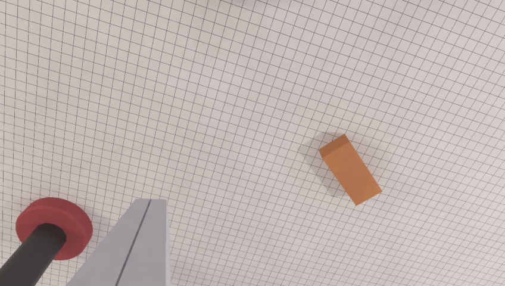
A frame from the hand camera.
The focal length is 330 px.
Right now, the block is 31.0cm from the gripper tips.
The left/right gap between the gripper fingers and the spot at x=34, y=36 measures 18.8cm left.
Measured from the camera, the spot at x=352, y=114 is 38.9cm away.
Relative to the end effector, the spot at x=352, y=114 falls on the right.
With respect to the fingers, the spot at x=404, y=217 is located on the right.
